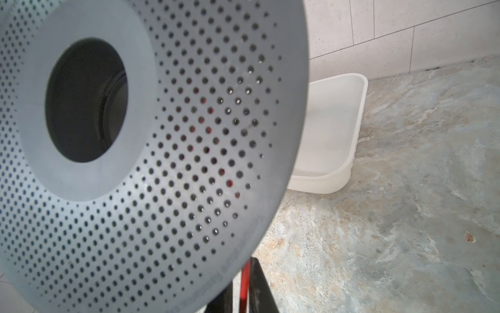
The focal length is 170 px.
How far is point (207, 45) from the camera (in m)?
0.062
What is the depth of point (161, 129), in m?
0.067
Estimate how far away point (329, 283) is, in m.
0.237
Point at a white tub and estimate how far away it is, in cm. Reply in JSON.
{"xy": [337, 94], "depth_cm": 38.4}
